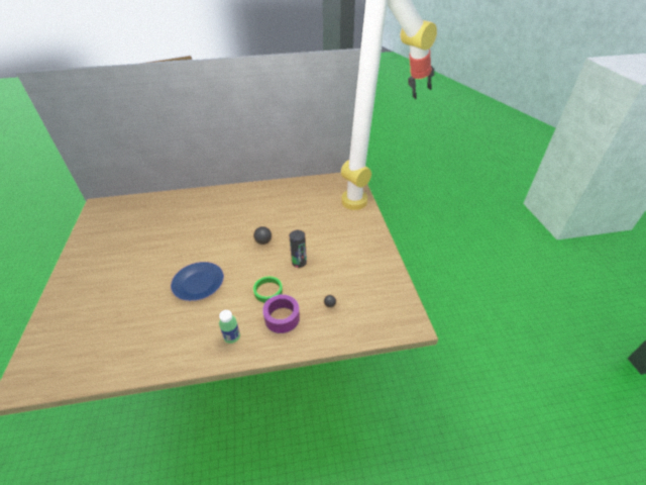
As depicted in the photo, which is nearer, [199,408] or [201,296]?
[201,296]

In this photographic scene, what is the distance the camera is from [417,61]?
128.8 cm

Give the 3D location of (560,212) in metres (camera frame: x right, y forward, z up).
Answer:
(1.455, 2.317, 0.182)

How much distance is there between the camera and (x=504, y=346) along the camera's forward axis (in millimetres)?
1834

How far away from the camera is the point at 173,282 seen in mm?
1229

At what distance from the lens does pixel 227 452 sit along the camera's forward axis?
59.15 inches

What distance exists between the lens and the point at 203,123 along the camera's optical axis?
1.464 m

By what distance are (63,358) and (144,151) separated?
0.816m

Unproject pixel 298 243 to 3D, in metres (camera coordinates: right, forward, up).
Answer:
(-0.079, 1.204, -0.002)

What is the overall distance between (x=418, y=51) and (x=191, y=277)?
3.495ft

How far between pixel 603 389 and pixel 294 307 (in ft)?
4.943

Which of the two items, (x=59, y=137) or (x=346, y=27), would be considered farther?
(x=346, y=27)

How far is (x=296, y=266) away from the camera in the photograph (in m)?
1.278

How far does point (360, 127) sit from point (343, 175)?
0.210 metres

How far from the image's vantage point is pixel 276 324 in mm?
1070

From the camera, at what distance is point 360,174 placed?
1.406 m

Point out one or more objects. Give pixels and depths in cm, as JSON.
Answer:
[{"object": "can", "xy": [298, 248], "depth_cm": 121.9}, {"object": "bottle", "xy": [229, 327], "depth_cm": 102.9}, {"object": "plate", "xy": [197, 281], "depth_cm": 124.4}]

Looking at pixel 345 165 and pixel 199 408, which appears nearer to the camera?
pixel 345 165
